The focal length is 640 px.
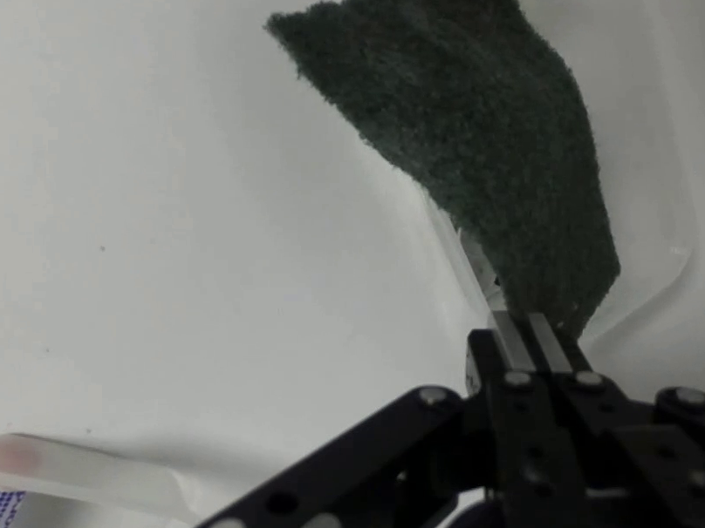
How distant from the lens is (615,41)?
0.321 metres

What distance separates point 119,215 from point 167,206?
1.7 cm

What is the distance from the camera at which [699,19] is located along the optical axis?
13.18 inches

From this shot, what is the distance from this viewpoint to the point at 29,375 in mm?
253

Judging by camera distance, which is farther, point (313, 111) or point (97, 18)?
point (313, 111)

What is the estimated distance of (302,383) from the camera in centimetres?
29.6

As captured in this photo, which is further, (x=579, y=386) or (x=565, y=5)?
(x=565, y=5)

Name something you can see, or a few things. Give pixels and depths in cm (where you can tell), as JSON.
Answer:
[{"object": "dark cloth", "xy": [496, 133], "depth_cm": 16.9}, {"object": "clear tub", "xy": [635, 203]}]

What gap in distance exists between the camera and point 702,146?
363mm

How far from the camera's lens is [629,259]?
365 millimetres

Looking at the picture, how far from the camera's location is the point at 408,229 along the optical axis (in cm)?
29.5

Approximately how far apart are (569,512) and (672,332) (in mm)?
356

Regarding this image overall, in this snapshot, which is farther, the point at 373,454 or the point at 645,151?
the point at 645,151

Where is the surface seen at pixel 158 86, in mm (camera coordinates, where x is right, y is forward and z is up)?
(-70, 244, 65)

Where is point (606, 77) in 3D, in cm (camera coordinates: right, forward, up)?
(13.2, 32.6, 9.7)

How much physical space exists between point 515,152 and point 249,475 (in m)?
0.202

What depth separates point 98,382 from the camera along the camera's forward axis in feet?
0.862

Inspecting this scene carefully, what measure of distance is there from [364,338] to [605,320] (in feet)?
0.521
